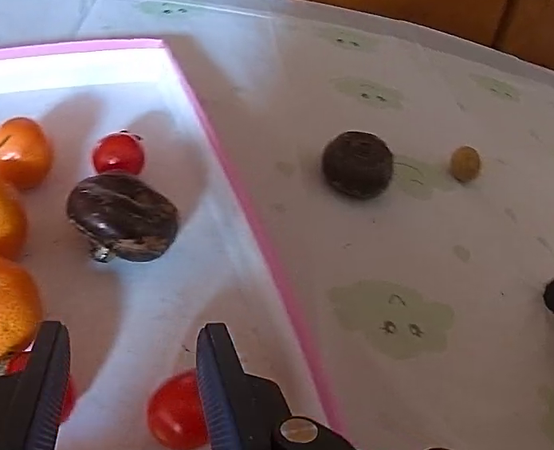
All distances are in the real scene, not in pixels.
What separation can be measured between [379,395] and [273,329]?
0.186ft

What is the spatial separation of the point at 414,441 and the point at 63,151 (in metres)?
0.223

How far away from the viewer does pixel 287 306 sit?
17.7 cm

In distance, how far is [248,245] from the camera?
0.204 meters

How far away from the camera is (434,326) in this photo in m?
0.232

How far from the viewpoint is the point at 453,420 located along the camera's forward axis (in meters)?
0.196

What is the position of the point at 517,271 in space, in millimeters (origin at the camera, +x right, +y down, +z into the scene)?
(154, 29, 281)

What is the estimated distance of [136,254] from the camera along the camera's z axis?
0.603ft

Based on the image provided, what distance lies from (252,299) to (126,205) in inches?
2.56

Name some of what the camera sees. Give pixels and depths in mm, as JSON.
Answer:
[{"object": "pink tray", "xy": [218, 162], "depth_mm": 225}]

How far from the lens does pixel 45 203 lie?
8.39 inches

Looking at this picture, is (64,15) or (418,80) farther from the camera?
(418,80)

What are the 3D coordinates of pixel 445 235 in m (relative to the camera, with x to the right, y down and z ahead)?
(0.104, 0.007, 0.286)

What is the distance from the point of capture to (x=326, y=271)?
0.237 metres

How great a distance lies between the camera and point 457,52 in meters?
0.508

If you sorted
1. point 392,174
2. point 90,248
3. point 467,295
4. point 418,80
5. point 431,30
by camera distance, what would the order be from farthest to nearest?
point 431,30, point 418,80, point 392,174, point 467,295, point 90,248
